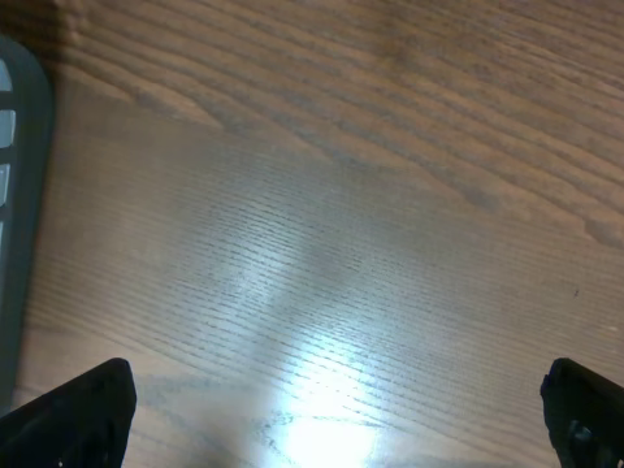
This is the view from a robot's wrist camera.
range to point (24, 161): 27cm
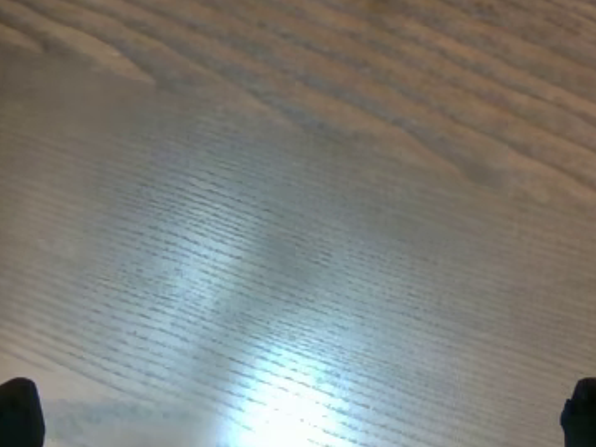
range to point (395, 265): 29cm
